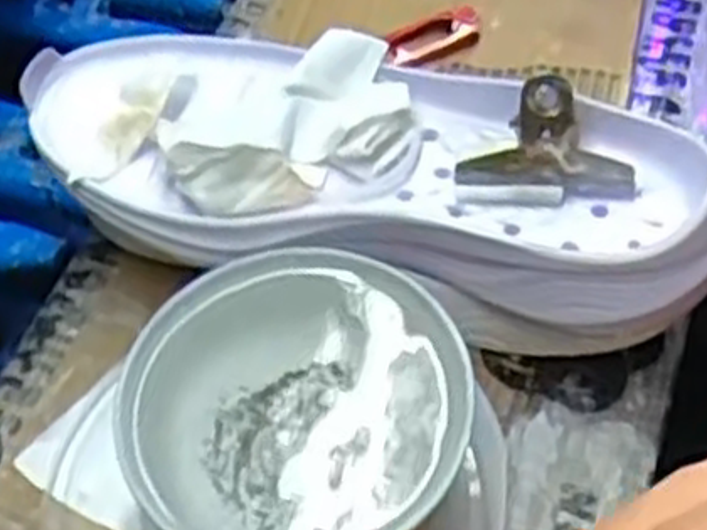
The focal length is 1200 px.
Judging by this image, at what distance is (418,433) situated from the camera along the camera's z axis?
0.382 metres

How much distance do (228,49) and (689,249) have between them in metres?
0.194

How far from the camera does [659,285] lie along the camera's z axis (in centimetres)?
39.7

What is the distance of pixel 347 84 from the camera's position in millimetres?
450

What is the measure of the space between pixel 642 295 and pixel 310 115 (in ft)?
0.459

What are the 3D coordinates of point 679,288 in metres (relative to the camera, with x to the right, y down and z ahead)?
(0.106, 0.007, 0.398)

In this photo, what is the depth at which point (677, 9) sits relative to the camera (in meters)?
0.563

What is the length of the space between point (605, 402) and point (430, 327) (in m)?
0.087

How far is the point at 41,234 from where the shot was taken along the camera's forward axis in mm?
540

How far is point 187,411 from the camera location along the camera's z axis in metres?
0.407

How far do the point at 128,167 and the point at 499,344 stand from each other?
152mm

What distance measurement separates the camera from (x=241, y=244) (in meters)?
0.428

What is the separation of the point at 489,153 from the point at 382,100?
50 millimetres

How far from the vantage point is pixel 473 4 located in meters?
0.550

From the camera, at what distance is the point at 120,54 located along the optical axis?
46.1cm

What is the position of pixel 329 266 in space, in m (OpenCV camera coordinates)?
(-0.008, 0.000, 0.412)

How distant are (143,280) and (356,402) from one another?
0.374 feet

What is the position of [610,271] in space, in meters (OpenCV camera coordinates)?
(0.083, 0.002, 0.395)
